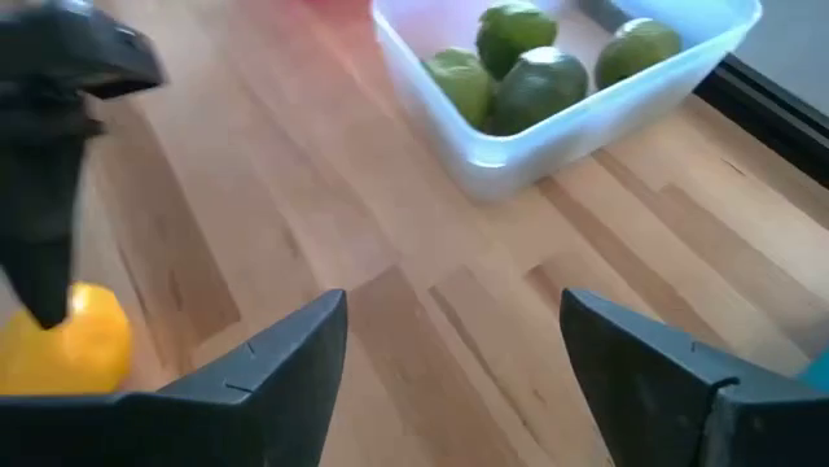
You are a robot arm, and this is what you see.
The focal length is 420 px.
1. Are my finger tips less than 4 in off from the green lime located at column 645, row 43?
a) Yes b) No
b) No
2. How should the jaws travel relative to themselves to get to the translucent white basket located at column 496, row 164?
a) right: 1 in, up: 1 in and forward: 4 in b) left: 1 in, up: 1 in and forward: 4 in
a) right: 1 in, up: 1 in and forward: 4 in
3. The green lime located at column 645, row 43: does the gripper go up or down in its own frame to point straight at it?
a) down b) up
b) up
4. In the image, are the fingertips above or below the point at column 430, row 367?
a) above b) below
a) above
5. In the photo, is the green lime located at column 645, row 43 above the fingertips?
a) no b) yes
b) yes
